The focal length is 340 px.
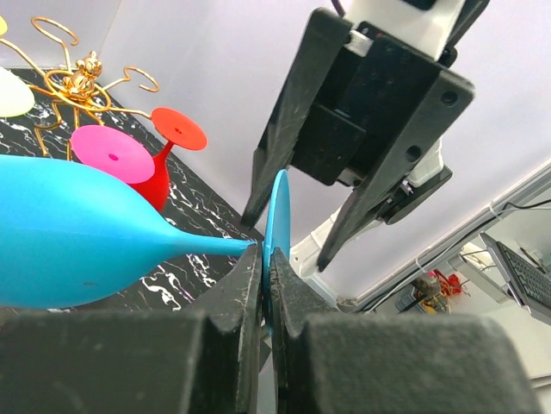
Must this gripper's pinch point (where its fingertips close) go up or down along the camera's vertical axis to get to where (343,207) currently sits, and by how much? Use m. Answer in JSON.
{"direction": "up", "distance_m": 0.020}

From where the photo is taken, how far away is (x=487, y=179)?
733mm

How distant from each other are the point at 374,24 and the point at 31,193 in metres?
0.195

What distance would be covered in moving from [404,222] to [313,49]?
729 mm

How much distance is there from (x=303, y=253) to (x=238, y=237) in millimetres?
300

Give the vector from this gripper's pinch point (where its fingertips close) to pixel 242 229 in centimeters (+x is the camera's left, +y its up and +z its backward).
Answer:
(7.0, -3.6, -75.2)

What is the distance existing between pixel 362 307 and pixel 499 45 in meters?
0.676

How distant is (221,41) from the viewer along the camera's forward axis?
837 millimetres

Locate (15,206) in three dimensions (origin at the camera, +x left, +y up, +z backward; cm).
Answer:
(10.3, 0.1, -13.5)

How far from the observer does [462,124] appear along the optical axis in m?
0.717

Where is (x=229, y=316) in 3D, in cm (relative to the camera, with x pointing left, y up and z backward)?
(0.9, -2.3, -7.2)

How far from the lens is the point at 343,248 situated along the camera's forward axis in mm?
917

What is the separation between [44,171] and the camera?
14.8cm

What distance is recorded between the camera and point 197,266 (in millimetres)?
709

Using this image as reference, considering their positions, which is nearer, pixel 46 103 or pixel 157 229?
pixel 157 229

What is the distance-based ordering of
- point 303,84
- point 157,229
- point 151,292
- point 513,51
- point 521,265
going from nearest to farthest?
point 157,229 → point 303,84 → point 151,292 → point 513,51 → point 521,265

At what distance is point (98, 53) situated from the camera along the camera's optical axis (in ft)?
3.194

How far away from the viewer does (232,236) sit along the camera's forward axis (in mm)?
854

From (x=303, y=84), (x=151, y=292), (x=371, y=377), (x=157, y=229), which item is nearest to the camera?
(x=371, y=377)

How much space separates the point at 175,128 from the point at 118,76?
0.710 metres

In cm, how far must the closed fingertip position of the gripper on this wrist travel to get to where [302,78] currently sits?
10.0

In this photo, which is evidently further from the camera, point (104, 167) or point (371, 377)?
point (104, 167)

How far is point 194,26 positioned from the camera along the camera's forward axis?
0.852 m

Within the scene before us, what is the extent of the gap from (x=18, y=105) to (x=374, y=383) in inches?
13.17

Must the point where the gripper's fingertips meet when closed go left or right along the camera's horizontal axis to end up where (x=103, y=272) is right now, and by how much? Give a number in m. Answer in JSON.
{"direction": "left", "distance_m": 0.073}

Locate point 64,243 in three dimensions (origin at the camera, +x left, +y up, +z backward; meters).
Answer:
(0.087, -0.015, -0.142)

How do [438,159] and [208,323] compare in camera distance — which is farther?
[438,159]
